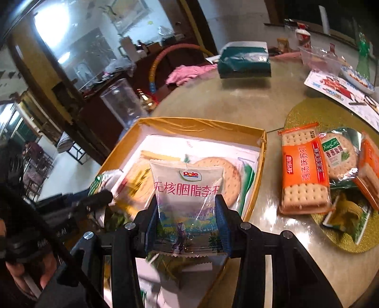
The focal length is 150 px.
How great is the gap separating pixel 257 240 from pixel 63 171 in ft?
10.969

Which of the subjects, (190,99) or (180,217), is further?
(190,99)

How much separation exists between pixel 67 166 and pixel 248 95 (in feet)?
10.429

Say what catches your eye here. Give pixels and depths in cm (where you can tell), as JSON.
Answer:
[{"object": "round biscuit pack", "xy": [341, 154]}, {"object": "white Dole packet", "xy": [187, 189], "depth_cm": 10.9}, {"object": "green packet", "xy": [346, 213]}, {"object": "gold tray", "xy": [189, 124], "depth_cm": 21.6}, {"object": "gold round mat", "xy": [308, 111], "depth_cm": 20.1}, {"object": "orange cracker pack", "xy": [303, 170], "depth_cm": 12.3}]

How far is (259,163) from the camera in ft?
0.432

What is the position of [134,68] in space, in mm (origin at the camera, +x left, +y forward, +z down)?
(413, 915, -708)

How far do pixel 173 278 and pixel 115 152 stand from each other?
8.45 inches

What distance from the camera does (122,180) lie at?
0.208 m

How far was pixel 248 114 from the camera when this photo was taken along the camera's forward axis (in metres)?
0.278

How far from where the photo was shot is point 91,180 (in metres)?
1.575

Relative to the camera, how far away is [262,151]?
13.9 cm

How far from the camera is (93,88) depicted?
2.814ft

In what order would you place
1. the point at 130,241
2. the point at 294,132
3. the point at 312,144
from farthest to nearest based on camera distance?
the point at 294,132 → the point at 312,144 → the point at 130,241

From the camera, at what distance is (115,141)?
1.106 meters

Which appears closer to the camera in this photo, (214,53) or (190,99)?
(190,99)

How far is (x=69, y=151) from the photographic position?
175.9 centimetres

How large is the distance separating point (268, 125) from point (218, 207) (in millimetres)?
219

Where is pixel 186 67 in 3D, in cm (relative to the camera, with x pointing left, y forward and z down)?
(0.7, 48.3, -35.8)
